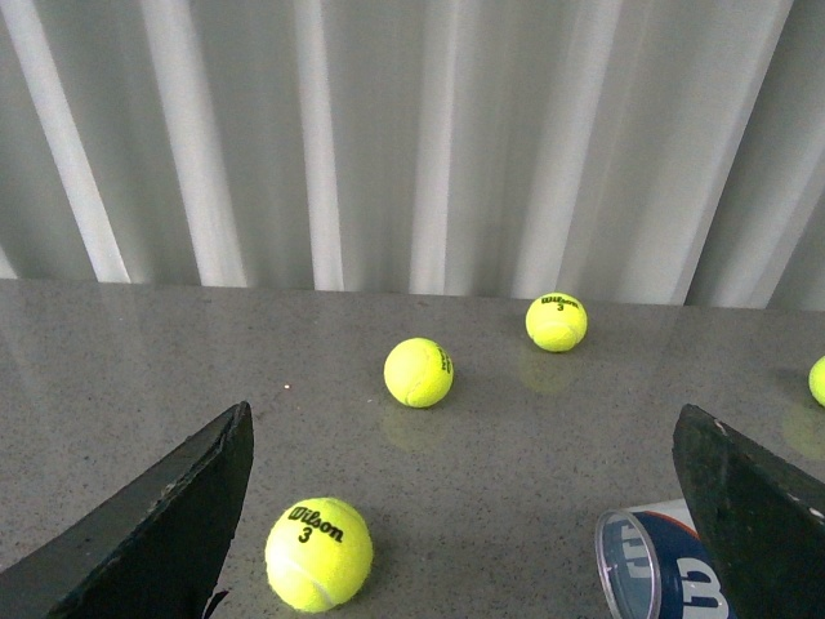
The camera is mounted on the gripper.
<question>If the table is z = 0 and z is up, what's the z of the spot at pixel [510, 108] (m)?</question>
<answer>Its height is 0.245 meters.</answer>
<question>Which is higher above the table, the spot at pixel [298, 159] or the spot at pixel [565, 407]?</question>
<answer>It's the spot at pixel [298, 159].</answer>
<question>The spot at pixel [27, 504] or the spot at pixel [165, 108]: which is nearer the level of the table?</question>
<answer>The spot at pixel [27, 504] is lower.</answer>
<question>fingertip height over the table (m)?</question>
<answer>I'd estimate 0.268 meters.</answer>
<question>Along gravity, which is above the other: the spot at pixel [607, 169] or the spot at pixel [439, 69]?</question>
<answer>It's the spot at pixel [439, 69].</answer>
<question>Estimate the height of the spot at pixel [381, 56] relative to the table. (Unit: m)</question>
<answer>It's 0.290 meters up.</answer>
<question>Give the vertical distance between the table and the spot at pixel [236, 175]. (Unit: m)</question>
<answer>It's 0.150 meters up.</answer>
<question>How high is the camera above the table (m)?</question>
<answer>It's 0.339 meters up.</answer>
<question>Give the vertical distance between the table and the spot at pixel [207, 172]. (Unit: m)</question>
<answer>Its height is 0.156 meters.</answer>
